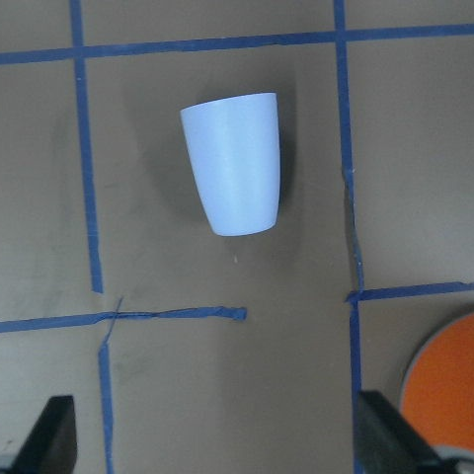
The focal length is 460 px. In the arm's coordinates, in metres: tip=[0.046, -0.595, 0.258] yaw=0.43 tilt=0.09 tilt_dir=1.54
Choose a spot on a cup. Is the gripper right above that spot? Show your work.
Cup: pixel (231, 133)
Spot straight below the gripper: (181, 294)
Error right in the image ≈ 0.038 m
Error up in the image ≈ 0.135 m
Image right, in the arm's axes = (cos(yaw), sin(yaw)) = (cos(0.43), sin(0.43)) = (0.909, 0.417)
Image up, in the arm's axes = (-sin(yaw), cos(yaw)) = (-0.417, 0.909)
Move = error right · image right + error up · image up = 0.038 · (0.909, 0.417) + 0.135 · (-0.417, 0.909) = (-0.022, 0.139) m
Target = tip + move = (0.046, -0.595) + (-0.022, 0.139) = (0.024, -0.456) m
Length of the move = √((-0.022)² + 0.139²) = 0.141 m
Lined up (within 0.02 m)? 0.141 ≥ 0.02, so no
